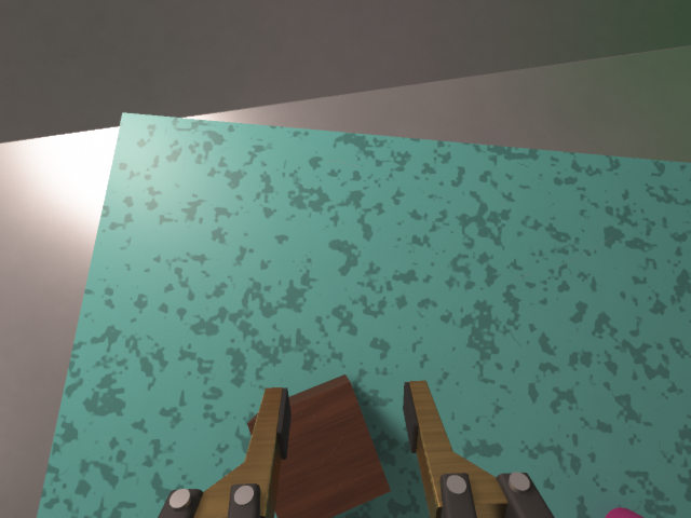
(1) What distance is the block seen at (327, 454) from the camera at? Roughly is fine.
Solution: 20 cm.
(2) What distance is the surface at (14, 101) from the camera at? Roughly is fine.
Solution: 101 cm.
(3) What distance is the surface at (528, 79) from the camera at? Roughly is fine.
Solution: 31 cm.
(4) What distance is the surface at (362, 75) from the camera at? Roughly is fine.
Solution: 107 cm.
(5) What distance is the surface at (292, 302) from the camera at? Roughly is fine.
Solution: 27 cm.
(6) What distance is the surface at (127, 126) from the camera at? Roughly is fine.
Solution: 29 cm.
